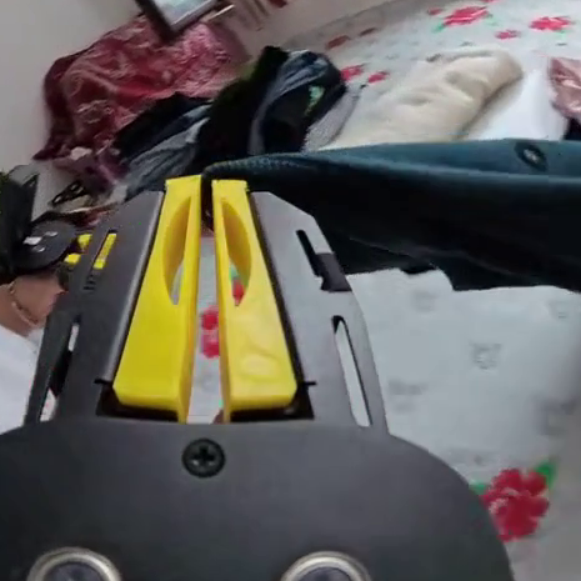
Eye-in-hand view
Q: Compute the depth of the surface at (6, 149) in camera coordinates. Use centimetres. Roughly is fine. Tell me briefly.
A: Maybe 149 cm.
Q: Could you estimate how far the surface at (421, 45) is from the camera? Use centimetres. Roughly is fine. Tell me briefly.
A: Its depth is about 115 cm.
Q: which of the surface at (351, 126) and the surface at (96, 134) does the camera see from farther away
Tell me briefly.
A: The surface at (96, 134), it's more distant.
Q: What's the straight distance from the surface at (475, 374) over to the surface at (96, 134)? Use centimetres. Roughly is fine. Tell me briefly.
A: Somewhere around 193 cm.
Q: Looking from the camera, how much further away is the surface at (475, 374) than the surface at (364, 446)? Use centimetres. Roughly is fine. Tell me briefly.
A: Just about 43 cm.
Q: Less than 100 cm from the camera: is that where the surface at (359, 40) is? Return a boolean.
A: False
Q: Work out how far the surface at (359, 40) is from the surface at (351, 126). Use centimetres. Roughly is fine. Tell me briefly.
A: About 88 cm.
